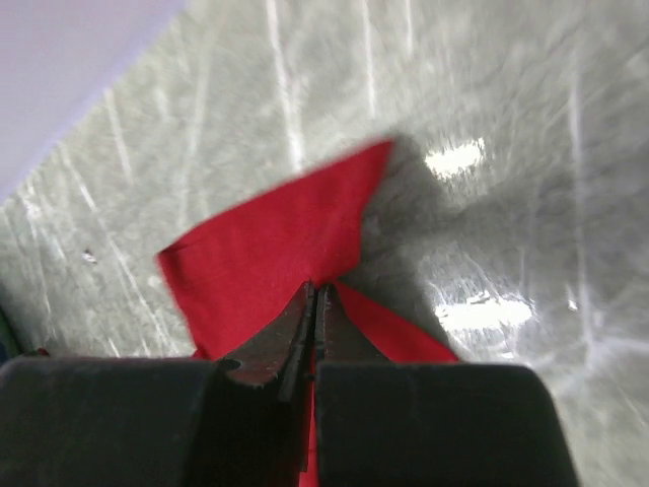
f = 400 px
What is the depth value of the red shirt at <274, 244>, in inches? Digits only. 8.2
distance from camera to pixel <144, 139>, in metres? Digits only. 0.246
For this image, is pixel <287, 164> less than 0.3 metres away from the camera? yes
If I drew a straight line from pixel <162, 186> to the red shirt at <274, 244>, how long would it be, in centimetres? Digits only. 9.5
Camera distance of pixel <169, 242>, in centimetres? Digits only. 26.6
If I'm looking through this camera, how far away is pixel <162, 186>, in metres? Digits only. 0.251
